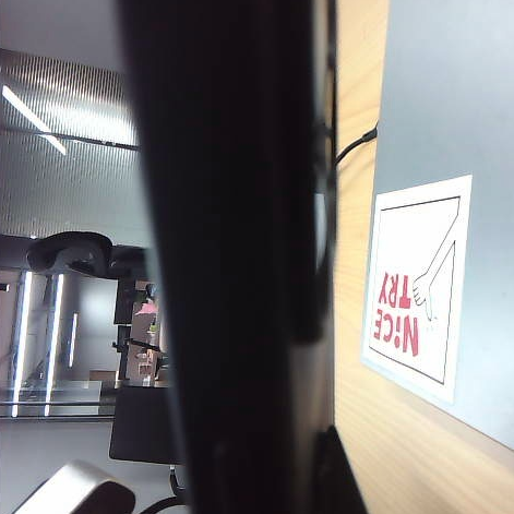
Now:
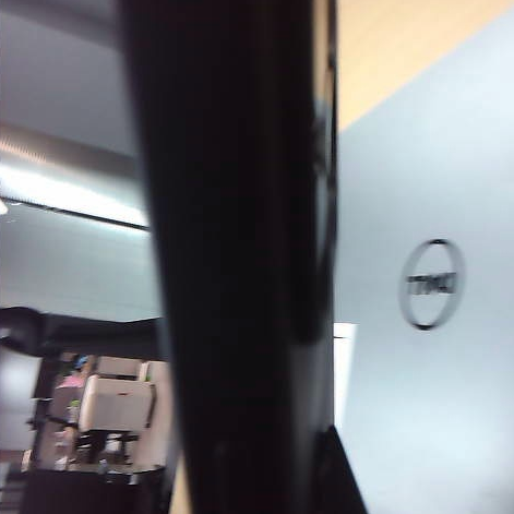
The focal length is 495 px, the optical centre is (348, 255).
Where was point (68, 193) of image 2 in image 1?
[123, 127]
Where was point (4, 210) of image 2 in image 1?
[64, 147]
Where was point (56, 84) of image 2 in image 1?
[98, 13]
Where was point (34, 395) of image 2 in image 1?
[115, 321]
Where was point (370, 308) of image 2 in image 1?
[497, 145]
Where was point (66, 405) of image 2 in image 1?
[145, 330]
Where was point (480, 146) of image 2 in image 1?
out of view
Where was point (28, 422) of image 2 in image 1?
[114, 346]
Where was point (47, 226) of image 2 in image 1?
[108, 161]
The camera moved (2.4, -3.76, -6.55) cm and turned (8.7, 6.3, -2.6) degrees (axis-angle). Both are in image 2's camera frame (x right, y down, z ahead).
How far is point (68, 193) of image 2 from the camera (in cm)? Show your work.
Match in image 1: (123, 127)
Lens distortion: small
Corrected for the turn = (123, 127) rotated by (-8.7, -6.3, 2.6) degrees = (66, 188)
Parallax in y = 188 - 193 = -5 px, too small to triangulate
Depth by eye ≈ 458.3 cm
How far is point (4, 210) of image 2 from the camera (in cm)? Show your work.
Match in image 1: (64, 147)
Lens distortion: small
Corrected for the turn = (64, 147) rotated by (-8.7, -6.3, 2.6) degrees = (-1, 204)
Parallax in y = 204 - 210 = -6 px, too small to triangulate
Depth by eye ≈ 438.4 cm
